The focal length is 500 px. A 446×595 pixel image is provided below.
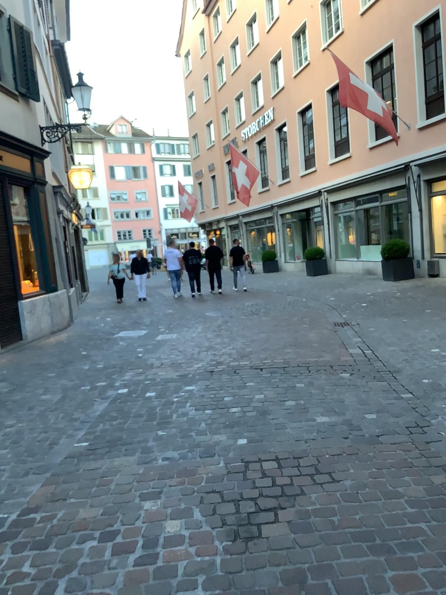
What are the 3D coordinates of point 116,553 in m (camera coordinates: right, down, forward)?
(-0.47, 1.16, 2.20)

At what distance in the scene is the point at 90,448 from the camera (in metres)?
3.48

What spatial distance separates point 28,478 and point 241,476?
136 centimetres

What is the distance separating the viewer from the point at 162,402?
4.40 metres

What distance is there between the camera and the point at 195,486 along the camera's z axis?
2750 mm

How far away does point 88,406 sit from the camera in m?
4.47

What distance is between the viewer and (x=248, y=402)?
4.19 metres

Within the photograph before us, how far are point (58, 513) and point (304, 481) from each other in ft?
4.32

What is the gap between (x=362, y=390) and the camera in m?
4.27

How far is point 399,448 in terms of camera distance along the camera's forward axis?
9.97 feet

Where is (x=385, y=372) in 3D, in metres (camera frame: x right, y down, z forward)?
(1.56, 0.77, 4.74)

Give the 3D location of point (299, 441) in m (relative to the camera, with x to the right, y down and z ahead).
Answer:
(0.51, 0.98, 3.26)

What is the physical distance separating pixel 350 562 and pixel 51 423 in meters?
2.87

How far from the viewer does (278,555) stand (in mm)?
2066

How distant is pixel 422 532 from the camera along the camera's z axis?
217cm
